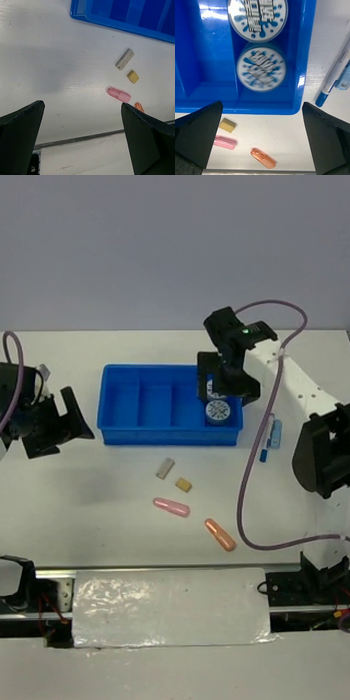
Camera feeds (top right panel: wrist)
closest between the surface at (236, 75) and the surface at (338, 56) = surface at (236, 75)
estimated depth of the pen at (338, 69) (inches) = 10
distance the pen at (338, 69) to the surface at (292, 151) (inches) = 10
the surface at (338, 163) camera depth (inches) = 3
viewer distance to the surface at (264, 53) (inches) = 7
